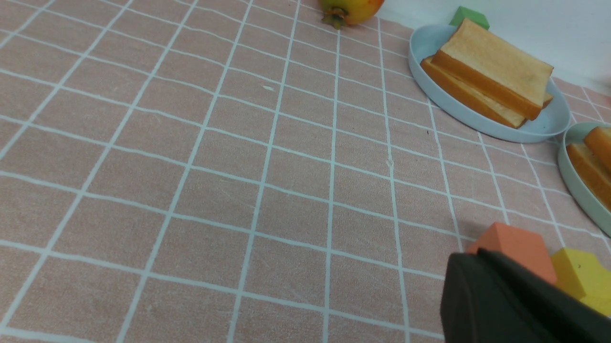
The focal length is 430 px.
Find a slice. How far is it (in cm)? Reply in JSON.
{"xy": [457, 88], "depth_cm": 41.2}
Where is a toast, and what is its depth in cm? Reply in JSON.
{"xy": [476, 57], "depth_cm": 42.0}
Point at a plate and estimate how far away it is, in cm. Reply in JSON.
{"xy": [550, 124], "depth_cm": 44.8}
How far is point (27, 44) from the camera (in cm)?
28.8
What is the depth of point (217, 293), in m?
0.207
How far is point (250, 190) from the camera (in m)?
0.262
